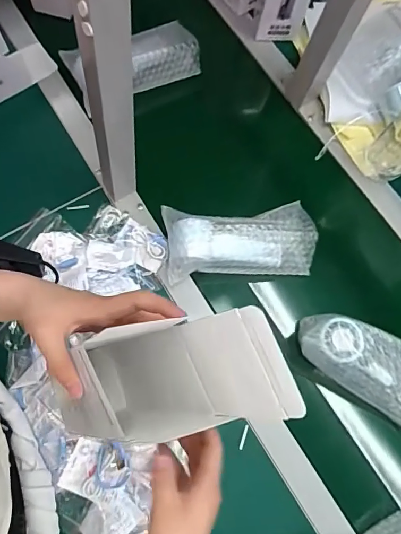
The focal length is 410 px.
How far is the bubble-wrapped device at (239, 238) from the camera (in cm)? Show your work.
Endpoints: (167, 245), (318, 235)
True size ≈ 21.1 cm
Size in pixels = √((318 − 167)² + (245 − 235)²) = 151 px
Depth = focal length × true size / size in pixels = 410 × 21.1 / 151 = 57.3 cm
